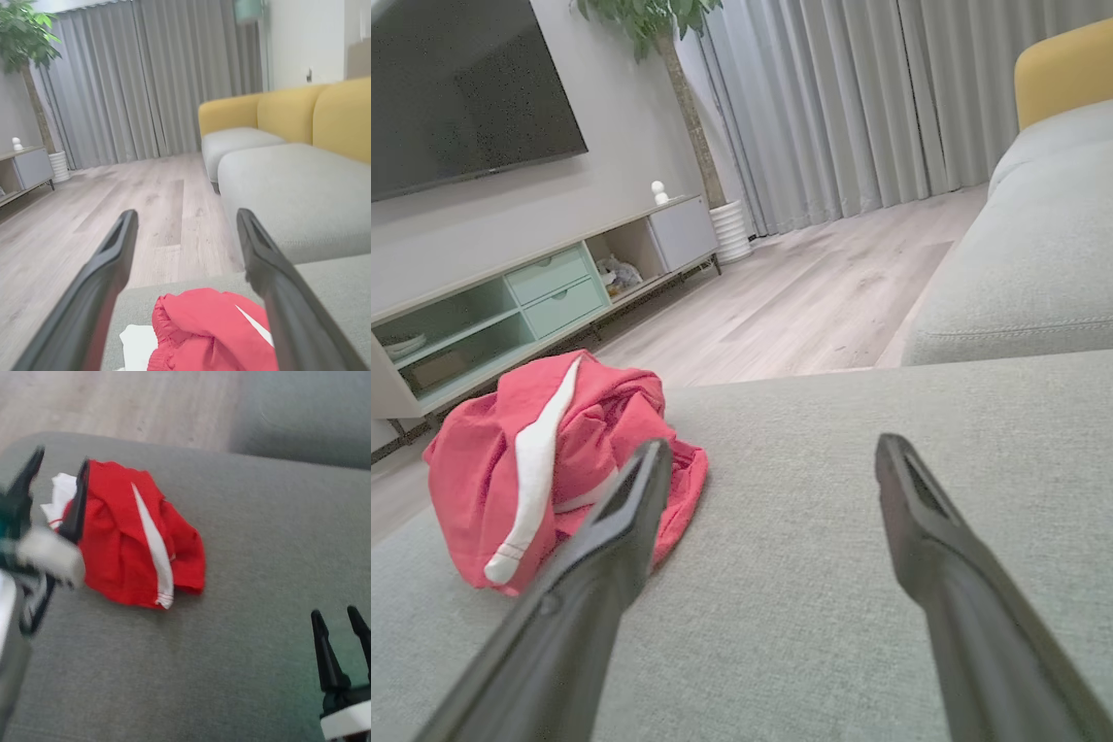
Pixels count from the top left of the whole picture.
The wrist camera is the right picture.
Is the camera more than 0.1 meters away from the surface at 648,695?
Yes
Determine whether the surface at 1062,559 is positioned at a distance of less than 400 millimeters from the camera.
Yes
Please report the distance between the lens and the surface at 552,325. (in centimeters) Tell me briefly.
The surface at 552,325 sits 227.3 centimeters from the camera.
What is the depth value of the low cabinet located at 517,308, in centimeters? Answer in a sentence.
From the lens, the low cabinet located at 517,308 is about 214.3 centimeters away.
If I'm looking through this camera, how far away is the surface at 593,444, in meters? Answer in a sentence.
Looking through the camera, the surface at 593,444 is about 0.314 meters away.
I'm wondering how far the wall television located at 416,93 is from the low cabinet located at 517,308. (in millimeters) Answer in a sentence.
The straight-line distance between the low cabinet located at 517,308 and the wall television located at 416,93 is 927 millimeters.
